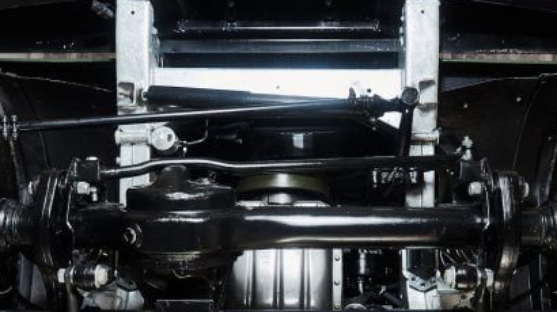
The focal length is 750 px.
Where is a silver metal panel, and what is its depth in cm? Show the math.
Pixel: (285, 82)
Edges: (155, 76), (400, 84)
Span in the image = sqrt((400 - 155)**2 + (84 - 76)**2) = 245 px
Actual span ~ 58.0 cm
Depth = focal length * actual span / span in the image = 750 * 58.0 / 245 = 177.6 cm
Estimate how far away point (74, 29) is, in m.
1.972
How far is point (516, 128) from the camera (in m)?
2.198
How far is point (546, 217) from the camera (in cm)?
151.6
